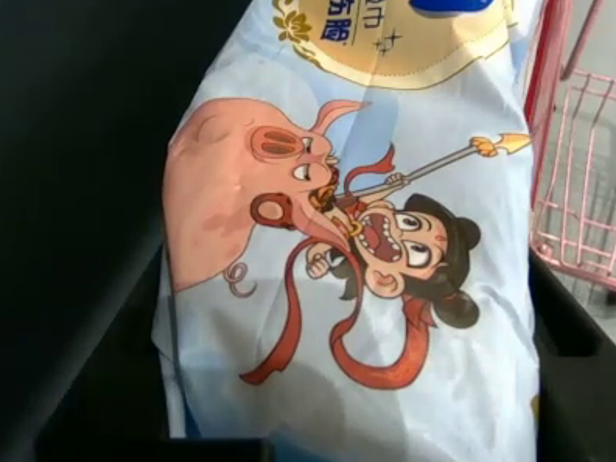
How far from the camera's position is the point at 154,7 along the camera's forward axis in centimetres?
32.5

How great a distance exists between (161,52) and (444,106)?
24.4 cm

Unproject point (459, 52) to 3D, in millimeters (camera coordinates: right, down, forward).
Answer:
(32, -38, 110)

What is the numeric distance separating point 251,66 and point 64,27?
0.820ft

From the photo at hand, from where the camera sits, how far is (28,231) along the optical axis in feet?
0.770

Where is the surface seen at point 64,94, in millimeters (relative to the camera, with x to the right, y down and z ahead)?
(-136, -76, 279)

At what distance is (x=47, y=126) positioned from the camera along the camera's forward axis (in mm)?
266

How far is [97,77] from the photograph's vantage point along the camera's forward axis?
11.34 inches

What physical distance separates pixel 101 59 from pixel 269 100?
8.98 inches

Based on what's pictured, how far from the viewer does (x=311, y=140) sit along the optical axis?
105 millimetres

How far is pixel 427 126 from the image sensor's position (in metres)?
0.104

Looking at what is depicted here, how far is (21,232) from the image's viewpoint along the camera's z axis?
0.234 m

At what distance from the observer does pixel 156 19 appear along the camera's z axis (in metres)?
0.318

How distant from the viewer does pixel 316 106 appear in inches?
4.32

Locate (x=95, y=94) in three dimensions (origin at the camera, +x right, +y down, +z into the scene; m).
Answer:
(-0.119, -0.076, 0.282)

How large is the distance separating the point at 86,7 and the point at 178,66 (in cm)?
8.1

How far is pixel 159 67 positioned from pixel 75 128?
0.063m

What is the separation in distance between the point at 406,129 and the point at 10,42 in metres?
0.291
